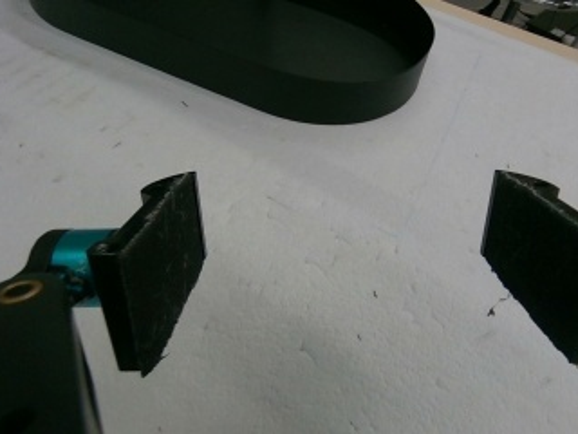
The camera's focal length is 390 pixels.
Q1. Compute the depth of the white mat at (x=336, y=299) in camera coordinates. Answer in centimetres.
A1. approximately 16.3 centimetres

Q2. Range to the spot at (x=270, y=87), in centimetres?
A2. approximately 21.7 centimetres

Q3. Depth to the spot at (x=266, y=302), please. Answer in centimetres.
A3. approximately 16.0 centimetres

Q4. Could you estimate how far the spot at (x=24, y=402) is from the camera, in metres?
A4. approximately 0.047 metres

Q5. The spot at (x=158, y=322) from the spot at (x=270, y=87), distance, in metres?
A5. approximately 0.165 metres

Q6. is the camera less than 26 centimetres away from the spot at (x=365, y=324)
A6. yes

